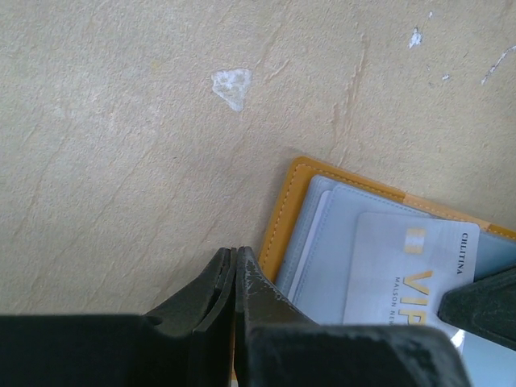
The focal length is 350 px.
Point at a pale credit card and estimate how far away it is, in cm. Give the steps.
Location: (414, 253)
Opposite edges: (350, 269), (461, 285)
Apparent size = sqrt((461 - 350)^2 + (285 - 269)^2) = 112 px
True size ≈ 5.0 cm
Distance from the camera = focal length * true size / apparent size = 350 * 5.0 / 112 = 15.6 cm
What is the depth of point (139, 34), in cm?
13.5
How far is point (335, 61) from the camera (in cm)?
14.9
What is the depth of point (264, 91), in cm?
14.6
